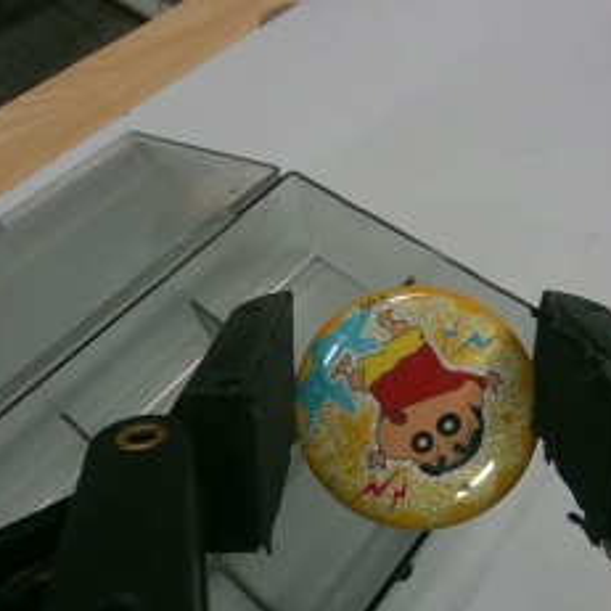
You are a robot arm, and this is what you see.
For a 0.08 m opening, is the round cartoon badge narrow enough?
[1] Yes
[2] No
1
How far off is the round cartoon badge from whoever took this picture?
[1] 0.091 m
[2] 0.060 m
1
